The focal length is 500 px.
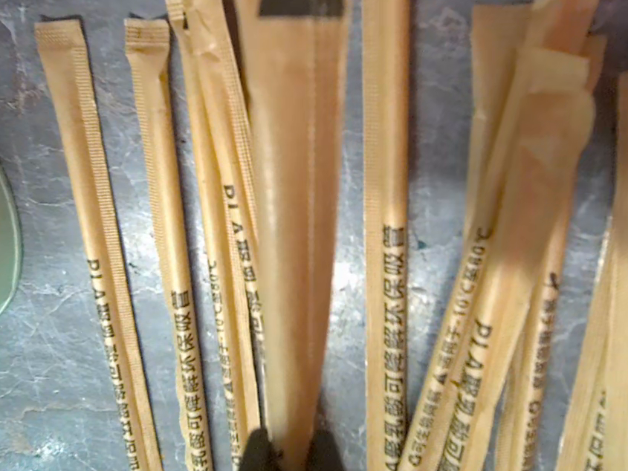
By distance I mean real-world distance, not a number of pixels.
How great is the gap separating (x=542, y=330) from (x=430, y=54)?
76 mm

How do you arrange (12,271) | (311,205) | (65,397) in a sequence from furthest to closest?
1. (65,397)
2. (12,271)
3. (311,205)

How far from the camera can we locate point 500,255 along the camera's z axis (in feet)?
0.440

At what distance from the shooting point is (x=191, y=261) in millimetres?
166

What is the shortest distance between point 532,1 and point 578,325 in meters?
0.082

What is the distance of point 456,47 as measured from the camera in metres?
0.122

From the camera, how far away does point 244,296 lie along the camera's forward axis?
0.539ft

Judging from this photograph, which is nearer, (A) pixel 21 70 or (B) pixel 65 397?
(A) pixel 21 70

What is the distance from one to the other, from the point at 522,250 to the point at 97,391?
0.530 ft

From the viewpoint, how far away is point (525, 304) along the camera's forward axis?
0.457 feet

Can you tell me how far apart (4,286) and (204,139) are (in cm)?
9.8

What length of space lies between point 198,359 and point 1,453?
0.120 metres

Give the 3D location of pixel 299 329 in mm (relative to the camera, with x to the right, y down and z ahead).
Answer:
(-3, 14, 86)

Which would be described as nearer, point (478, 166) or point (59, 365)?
point (478, 166)

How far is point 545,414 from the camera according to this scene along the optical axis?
0.157 metres

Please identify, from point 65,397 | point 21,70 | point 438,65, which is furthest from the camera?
point 65,397

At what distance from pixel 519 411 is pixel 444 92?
0.090 metres

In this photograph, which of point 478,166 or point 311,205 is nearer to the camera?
point 311,205

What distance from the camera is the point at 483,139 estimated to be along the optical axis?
0.127 m

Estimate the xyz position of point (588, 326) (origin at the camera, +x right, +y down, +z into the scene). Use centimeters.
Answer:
(7.4, 2.2, 14.3)

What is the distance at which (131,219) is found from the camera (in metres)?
0.165

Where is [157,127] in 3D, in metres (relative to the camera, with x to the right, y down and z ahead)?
(-0.047, -0.031, 0.145)

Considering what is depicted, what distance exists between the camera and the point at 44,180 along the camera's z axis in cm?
16.7
